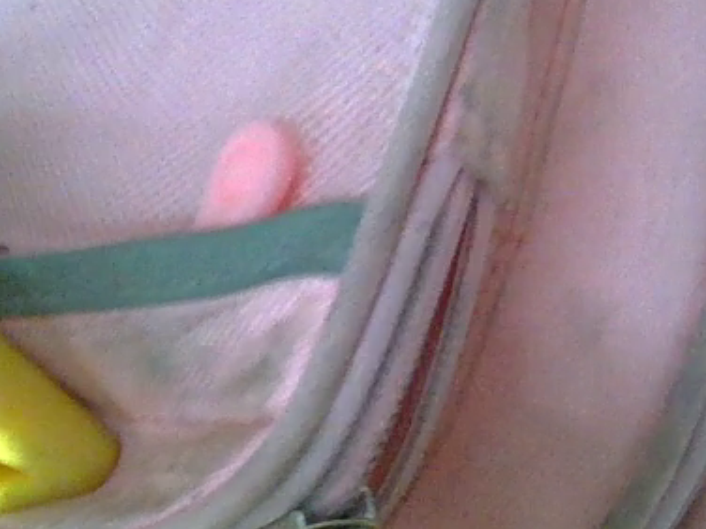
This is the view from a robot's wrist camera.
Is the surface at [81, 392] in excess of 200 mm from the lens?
No.
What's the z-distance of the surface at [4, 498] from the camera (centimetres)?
9.3 cm.
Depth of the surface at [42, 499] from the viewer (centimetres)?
9.5 cm.
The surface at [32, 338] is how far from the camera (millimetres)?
118 mm.
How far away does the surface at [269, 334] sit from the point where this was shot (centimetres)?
9.4 cm.
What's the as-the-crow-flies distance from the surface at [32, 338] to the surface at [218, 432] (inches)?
1.8 in.
